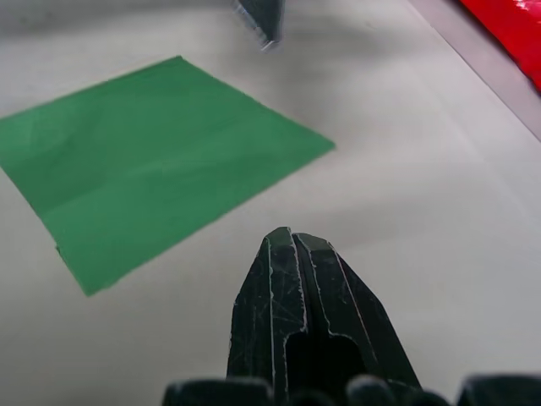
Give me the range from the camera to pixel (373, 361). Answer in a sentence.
That's 5.4cm.
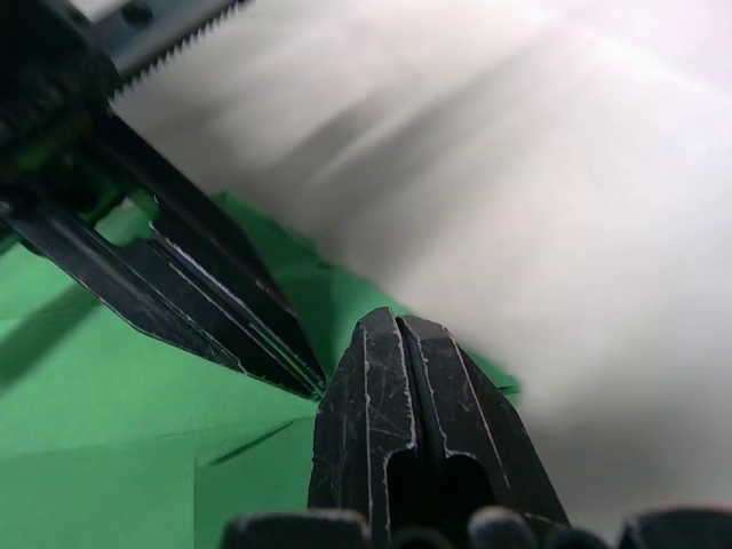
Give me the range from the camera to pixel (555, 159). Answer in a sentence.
That's 14.1cm.
